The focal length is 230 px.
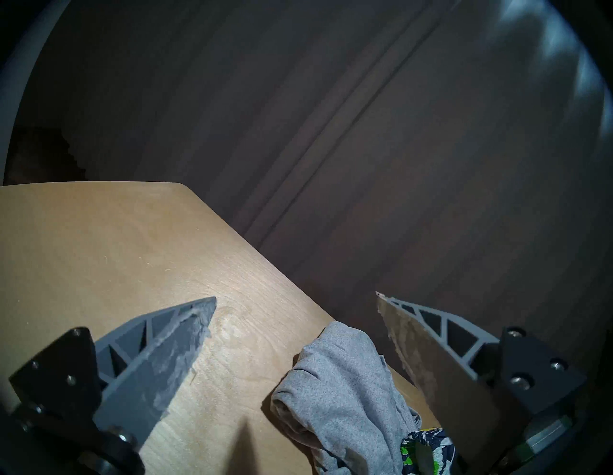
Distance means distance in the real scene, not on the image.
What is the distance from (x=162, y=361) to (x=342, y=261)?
89.7cm

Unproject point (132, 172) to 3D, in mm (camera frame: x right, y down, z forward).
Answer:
(-860, -325, 1082)

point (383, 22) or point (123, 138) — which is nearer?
point (383, 22)

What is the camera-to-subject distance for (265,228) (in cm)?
98.3

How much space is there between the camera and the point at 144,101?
1.003 m

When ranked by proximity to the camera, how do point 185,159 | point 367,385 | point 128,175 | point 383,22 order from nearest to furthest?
point 367,385
point 383,22
point 185,159
point 128,175

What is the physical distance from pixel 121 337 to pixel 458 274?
1017 millimetres

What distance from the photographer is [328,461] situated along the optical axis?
168mm

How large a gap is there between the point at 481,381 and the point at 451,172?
0.933 m

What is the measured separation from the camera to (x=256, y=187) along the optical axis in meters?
0.959

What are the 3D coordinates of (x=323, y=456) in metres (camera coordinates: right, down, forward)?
(0.018, 0.190, 0.171)

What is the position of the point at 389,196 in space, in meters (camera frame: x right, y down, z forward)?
(0.329, -0.147, 0.858)

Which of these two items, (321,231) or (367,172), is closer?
(367,172)

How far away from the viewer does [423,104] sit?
2.545 feet

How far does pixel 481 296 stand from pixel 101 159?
6.402 ft

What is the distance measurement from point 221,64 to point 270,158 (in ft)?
1.542

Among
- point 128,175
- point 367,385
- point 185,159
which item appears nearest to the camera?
point 367,385

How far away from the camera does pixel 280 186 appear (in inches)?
36.89

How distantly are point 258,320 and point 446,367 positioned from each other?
259mm

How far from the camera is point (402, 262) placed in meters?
0.885

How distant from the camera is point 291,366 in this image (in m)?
0.266

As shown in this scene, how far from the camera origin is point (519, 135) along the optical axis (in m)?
0.708
